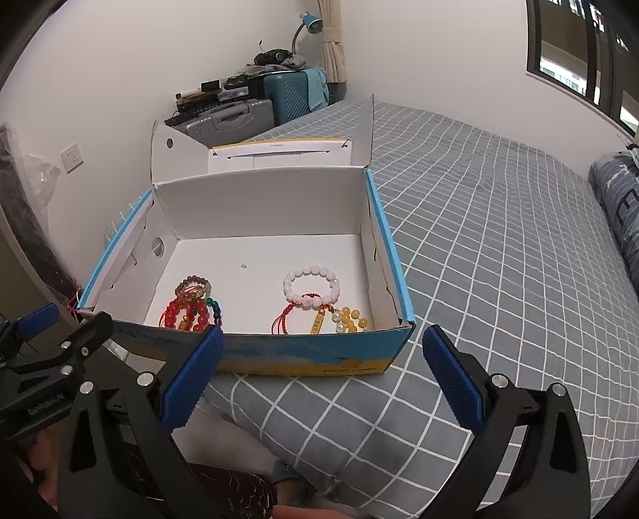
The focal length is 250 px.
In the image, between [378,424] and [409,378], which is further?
[409,378]

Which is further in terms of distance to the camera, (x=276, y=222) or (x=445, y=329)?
(x=276, y=222)

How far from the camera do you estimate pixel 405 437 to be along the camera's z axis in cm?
18.2

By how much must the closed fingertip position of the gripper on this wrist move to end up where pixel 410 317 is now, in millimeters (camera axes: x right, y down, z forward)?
(58, 4, 34)

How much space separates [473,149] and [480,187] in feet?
1.15

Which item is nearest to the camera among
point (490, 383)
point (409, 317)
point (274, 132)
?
point (490, 383)

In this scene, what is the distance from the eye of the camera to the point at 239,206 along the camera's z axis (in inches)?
13.68

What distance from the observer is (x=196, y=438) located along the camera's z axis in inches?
23.33

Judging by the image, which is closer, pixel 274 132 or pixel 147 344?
pixel 147 344

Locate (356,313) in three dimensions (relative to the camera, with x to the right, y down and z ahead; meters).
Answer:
(0.036, 0.064, 0.290)

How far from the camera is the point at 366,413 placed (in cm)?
20.6

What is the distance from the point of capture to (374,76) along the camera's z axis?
1032 mm

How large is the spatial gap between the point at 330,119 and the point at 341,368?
3.355 feet

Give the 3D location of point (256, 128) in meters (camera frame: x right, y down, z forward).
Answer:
(-0.298, -0.561, 0.912)

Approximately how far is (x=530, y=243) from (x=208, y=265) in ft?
2.07

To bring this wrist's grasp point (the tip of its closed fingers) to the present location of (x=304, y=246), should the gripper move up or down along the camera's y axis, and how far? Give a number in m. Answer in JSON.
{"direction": "up", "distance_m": 0.057}

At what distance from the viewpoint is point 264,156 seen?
0.52 m

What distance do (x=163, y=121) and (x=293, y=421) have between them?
1146 mm

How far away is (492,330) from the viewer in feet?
0.86

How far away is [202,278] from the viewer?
1.063 ft

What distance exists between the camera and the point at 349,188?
331 millimetres

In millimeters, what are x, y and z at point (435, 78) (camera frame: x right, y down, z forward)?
(530, -885, 865)

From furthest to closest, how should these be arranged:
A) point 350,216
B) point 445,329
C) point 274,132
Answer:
point 274,132
point 350,216
point 445,329

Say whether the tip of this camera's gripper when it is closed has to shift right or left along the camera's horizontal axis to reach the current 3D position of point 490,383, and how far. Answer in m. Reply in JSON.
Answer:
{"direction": "right", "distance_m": 0.054}

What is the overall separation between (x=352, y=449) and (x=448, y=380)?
0.17 metres

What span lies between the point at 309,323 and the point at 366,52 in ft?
4.51

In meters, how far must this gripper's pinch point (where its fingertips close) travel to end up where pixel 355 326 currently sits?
0.16
